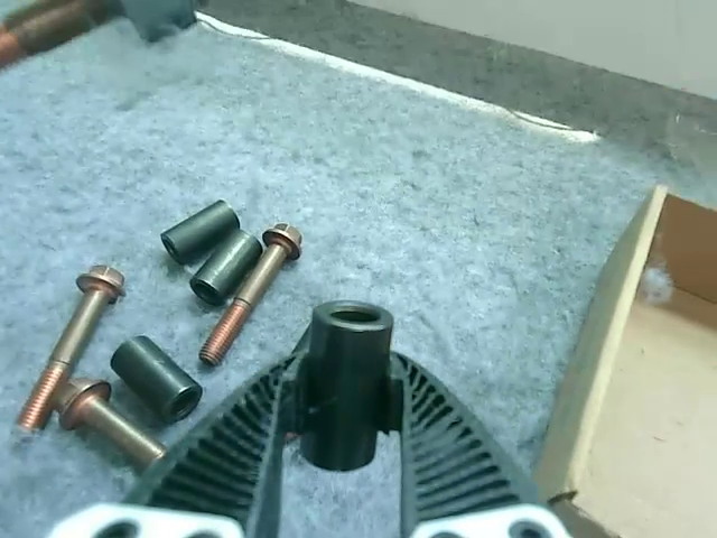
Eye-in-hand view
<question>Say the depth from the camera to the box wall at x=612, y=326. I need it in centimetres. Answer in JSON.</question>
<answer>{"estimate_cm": 17.3}</answer>
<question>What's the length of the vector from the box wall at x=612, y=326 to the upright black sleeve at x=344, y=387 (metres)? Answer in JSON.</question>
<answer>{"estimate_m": 0.108}</answer>
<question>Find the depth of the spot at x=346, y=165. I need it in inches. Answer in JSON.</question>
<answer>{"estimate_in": 11.9}</answer>
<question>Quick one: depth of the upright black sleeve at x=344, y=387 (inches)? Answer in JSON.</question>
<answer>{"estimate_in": 4.4}</answer>
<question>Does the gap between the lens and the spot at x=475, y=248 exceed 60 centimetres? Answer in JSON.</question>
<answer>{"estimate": false}</answer>
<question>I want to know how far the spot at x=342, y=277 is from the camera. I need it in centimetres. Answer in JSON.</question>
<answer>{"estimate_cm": 24.6}</answer>
